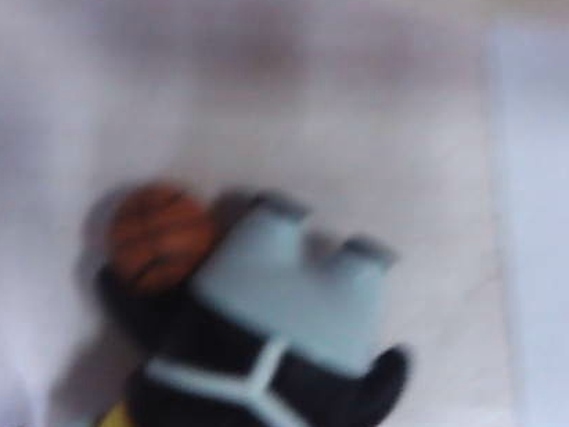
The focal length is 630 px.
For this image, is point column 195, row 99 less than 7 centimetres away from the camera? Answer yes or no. no
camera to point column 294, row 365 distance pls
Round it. 9 centimetres
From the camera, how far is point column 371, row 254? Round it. 9 centimetres
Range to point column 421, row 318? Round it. 11 centimetres
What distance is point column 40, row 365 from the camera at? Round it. 11 centimetres
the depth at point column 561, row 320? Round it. 11 centimetres
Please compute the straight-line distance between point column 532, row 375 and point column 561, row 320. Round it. 1 centimetre
